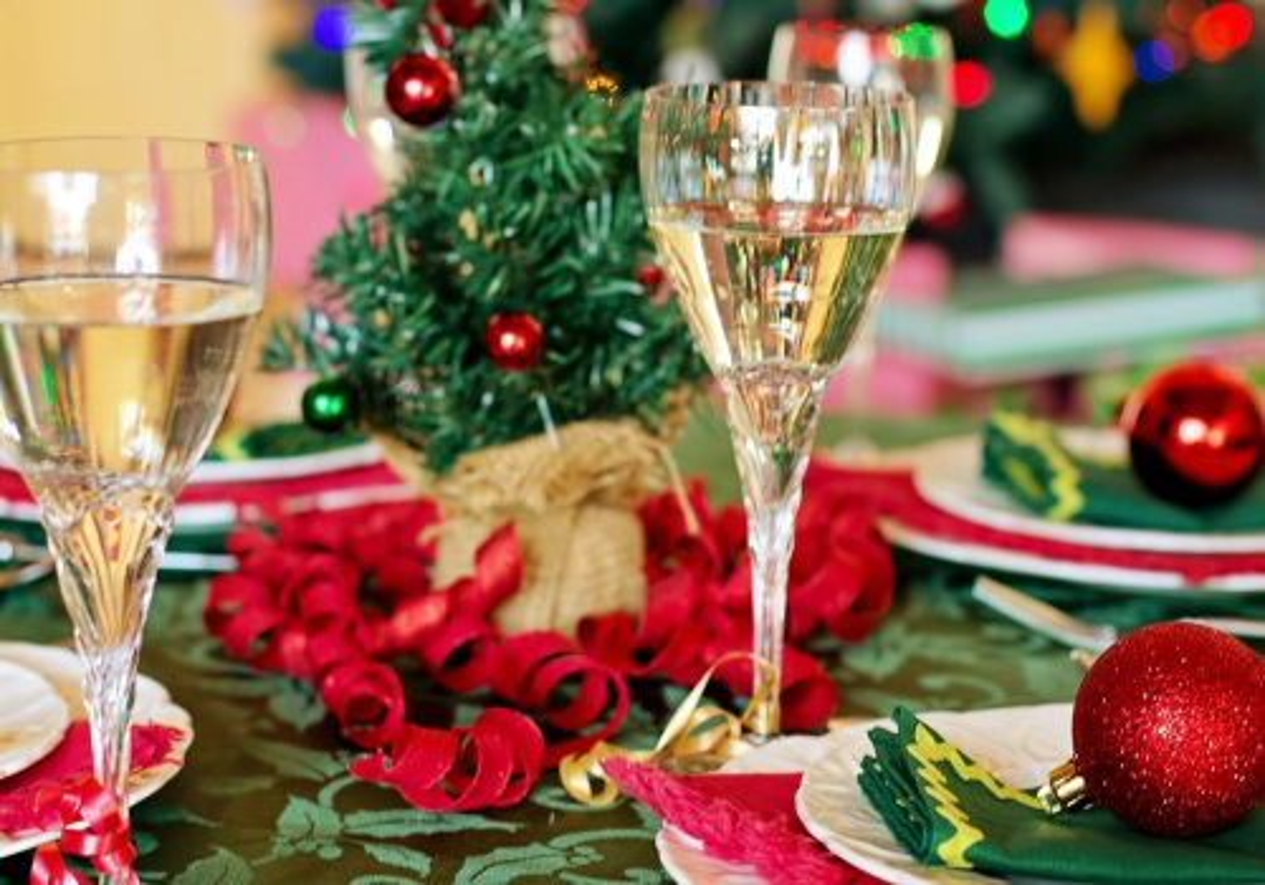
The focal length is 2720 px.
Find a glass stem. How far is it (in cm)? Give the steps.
Position in the image: (107, 610)
Edges: (107, 494), (112, 883)
Apparent size = sqrt((112 - 107)^2 + (883 - 494)^2) = 389 px
Actual size: about 10.2 cm
Depth = focal length * actual size / apparent size = 2720 * 10.2 / 389 = 71.3 cm
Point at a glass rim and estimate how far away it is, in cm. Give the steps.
Position in the image: (780, 87)
Edges: (643, 94), (912, 99)
Apparent size = sqrt((912 - 643)^2 + (99 - 94)^2) = 269 px
Actual size: about 7.9 cm
Depth = focal length * actual size / apparent size = 2720 * 7.9 / 269 = 79.9 cm
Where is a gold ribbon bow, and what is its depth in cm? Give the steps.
Position in the image: (676, 742)
Edges: (567, 792), (770, 691)
Apparent size = sqrt((770 - 567)^2 + (792 - 691)^2) = 227 px
Actual size: about 7.0 cm
Depth = focal length * actual size / apparent size = 2720 * 7.0 / 227 = 83.9 cm
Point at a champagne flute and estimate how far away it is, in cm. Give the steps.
Position in the image: (772, 276)
Edges: (767, 737), (777, 84)
Apparent size = sqrt((777 - 767)^2 + (737 - 84)^2) = 653 px
Actual size: about 19.4 cm
Depth = focal length * actual size / apparent size = 2720 * 19.4 / 653 = 80.8 cm
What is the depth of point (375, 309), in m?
0.934
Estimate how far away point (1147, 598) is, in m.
1.012
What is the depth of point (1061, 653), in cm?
94.6
